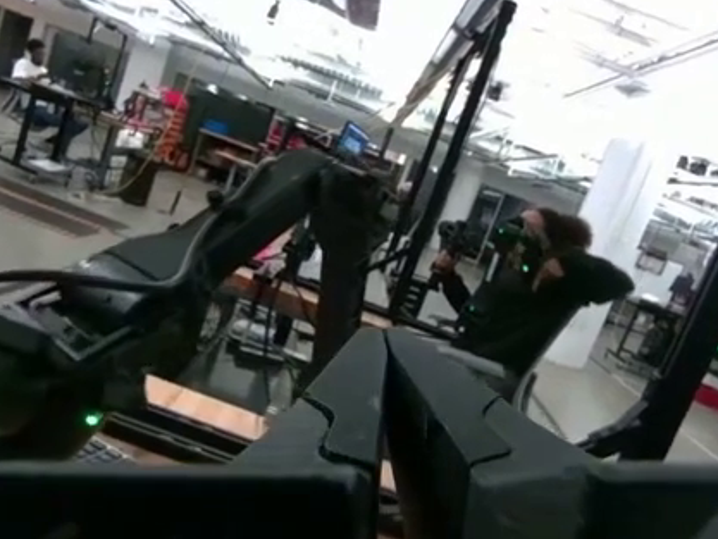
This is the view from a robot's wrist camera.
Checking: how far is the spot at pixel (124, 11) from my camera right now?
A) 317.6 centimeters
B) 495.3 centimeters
B
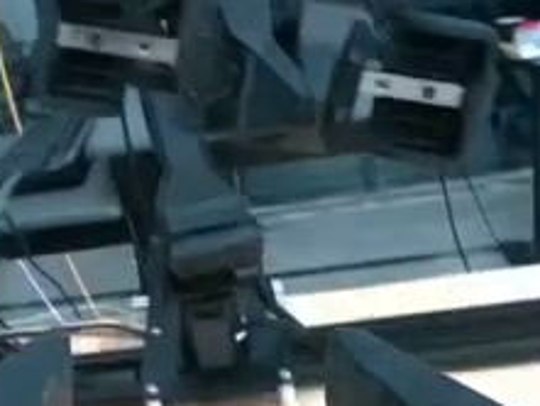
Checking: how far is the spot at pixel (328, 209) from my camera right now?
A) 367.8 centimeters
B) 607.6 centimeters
A
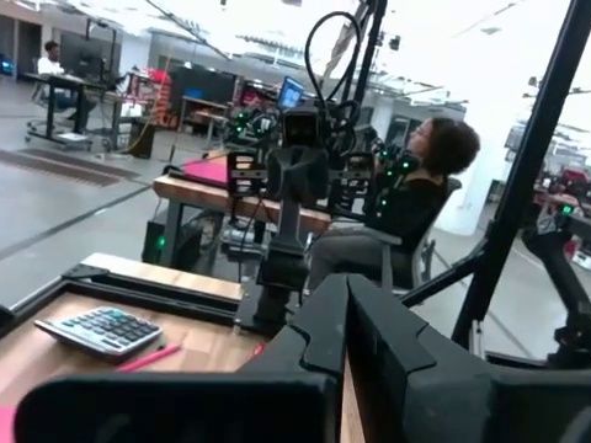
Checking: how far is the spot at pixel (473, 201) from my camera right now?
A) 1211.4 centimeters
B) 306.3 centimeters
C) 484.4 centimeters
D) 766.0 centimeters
C
